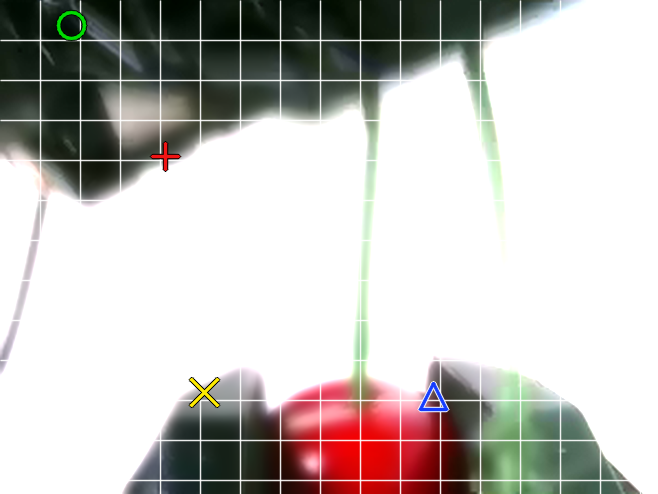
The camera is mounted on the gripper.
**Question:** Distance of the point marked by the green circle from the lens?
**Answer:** 0.097m

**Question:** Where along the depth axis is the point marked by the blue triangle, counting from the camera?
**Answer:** 0.086m

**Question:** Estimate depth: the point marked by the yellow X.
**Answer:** 0.080m

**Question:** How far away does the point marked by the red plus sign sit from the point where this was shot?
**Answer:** 0.114m

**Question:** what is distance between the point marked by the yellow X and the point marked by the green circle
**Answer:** 0.046m

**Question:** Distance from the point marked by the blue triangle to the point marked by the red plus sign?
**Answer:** 0.050m

